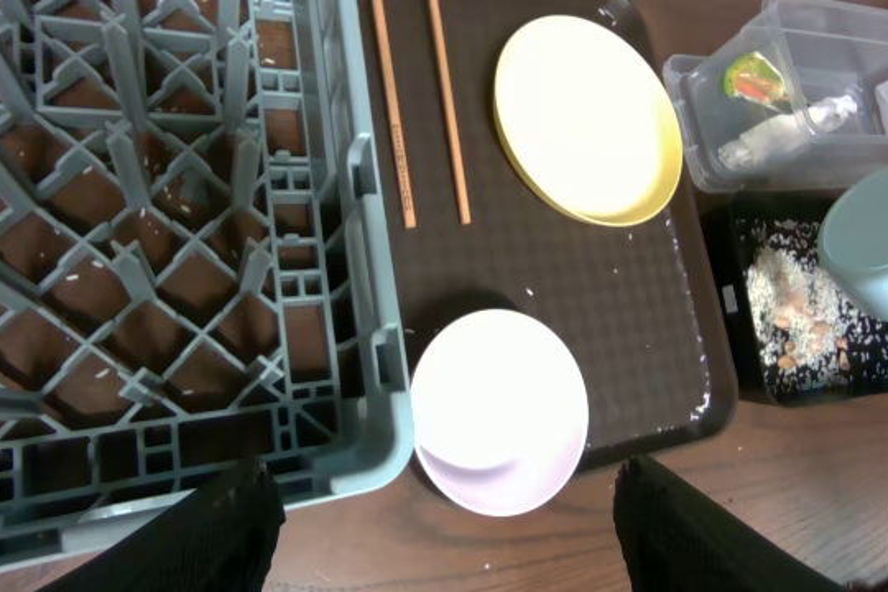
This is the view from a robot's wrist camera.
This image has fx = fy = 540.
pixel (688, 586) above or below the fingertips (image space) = below
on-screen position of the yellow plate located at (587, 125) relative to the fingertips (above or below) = above
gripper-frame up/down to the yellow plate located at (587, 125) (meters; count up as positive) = 0.005
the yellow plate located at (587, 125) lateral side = right
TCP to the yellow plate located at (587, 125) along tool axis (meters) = 0.390
